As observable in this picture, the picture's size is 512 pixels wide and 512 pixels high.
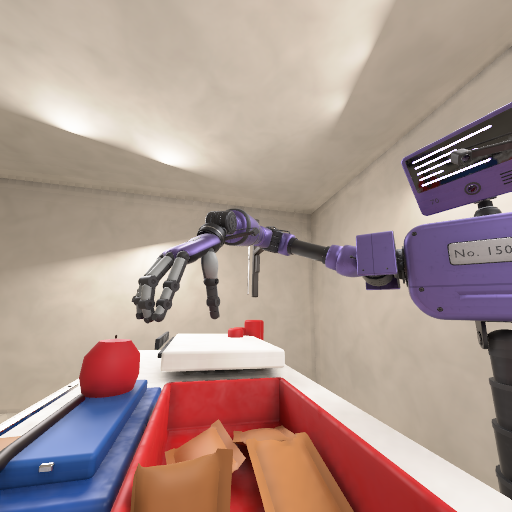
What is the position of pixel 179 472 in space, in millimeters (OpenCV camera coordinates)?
(-87, 245, 274)

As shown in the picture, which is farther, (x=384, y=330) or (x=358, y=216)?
(x=358, y=216)

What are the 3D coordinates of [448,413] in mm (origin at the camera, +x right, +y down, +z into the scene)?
(1265, 1035, 1594)

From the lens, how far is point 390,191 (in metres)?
2.228

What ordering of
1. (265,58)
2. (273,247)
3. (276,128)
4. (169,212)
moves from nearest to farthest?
(273,247), (265,58), (276,128), (169,212)

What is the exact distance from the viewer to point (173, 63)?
1.533 m

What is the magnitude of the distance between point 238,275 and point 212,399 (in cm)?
270.1

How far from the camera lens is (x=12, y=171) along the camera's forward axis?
2.788m

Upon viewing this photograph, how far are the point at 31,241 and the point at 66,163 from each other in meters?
1.051

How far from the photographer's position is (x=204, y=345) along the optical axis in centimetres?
133.0

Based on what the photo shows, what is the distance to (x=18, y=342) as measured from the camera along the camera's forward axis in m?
2.626

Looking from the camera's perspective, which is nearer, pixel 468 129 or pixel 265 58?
pixel 468 129

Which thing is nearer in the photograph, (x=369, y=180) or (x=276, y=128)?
(x=276, y=128)

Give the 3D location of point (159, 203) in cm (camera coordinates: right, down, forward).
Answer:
(-131.8, -71.7, 331.2)

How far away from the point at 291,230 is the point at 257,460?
339.6cm

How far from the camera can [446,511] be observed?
9.56 inches

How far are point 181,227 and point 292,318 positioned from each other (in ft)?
6.526

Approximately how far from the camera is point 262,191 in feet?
10.303

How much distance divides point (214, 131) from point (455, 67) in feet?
5.642

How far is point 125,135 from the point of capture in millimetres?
2176

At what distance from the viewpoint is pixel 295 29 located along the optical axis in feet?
4.385

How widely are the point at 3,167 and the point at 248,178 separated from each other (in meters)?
2.739

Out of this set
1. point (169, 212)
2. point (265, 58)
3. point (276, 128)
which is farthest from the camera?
point (169, 212)
